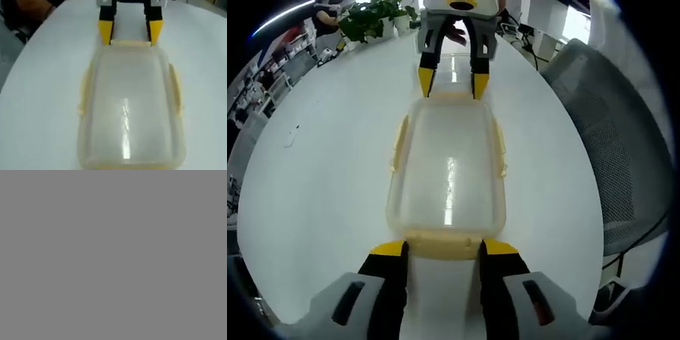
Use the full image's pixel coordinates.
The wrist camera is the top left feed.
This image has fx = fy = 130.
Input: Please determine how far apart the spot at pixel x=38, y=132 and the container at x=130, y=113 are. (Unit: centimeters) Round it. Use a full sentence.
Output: The straight-line distance between the spot at pixel x=38, y=132 and the container at x=130, y=113 is 11 cm.
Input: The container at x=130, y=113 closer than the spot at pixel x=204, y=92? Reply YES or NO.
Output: YES.
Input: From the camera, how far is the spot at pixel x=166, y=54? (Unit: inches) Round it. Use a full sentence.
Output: The depth of the spot at pixel x=166, y=54 is 8 in.
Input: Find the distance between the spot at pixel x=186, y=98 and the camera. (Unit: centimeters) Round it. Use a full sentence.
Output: The spot at pixel x=186, y=98 sits 16 cm from the camera.
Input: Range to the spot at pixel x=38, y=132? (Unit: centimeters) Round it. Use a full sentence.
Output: Seen from the camera, the spot at pixel x=38, y=132 lies at a depth of 14 cm.
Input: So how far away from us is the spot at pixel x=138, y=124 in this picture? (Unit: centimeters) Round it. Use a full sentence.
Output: The range from the camera to the spot at pixel x=138, y=124 is 13 cm.
